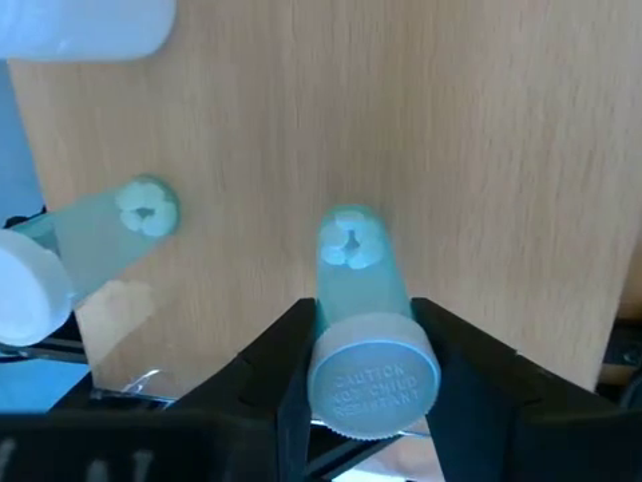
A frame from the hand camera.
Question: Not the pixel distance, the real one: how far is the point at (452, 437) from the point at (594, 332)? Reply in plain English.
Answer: As the crow flies, the point at (452, 437) to the point at (594, 332) is 3 inches.

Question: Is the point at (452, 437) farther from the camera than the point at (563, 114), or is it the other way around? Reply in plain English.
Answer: Between the point at (563, 114) and the point at (452, 437), the one that lies farther from the camera is the point at (563, 114).

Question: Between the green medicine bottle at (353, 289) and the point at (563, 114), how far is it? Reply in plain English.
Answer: The straight-line distance between the point at (563, 114) and the green medicine bottle at (353, 289) is 3 inches.

